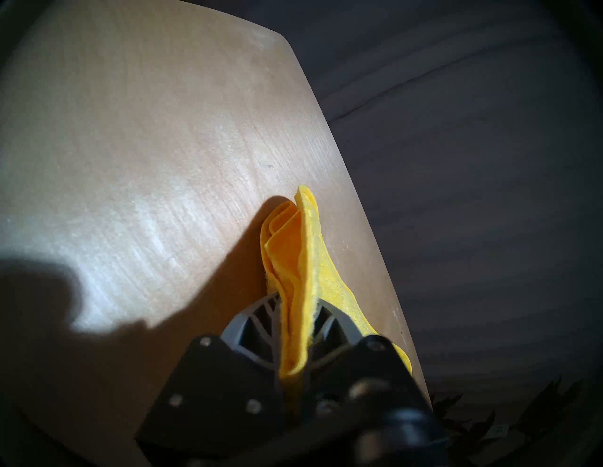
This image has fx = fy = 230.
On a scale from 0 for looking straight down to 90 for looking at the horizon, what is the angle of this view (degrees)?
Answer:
approximately 56 deg
